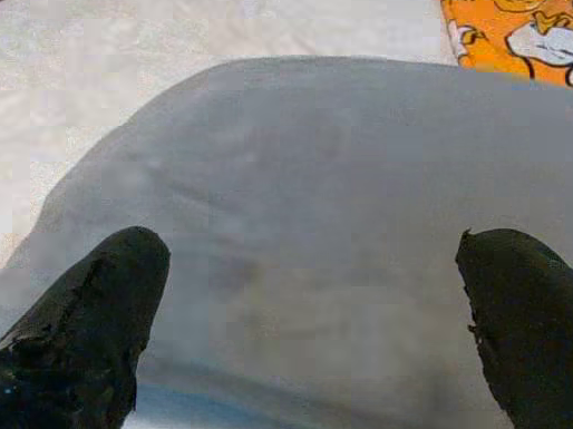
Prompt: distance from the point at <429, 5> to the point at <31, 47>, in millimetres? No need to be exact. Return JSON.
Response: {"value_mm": 624}

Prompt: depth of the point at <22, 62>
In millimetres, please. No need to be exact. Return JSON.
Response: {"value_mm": 540}

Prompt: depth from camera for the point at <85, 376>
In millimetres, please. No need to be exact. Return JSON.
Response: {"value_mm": 64}

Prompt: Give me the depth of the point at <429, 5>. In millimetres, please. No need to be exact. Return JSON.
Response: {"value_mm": 771}

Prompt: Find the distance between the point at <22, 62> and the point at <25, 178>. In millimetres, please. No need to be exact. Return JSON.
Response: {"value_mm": 241}

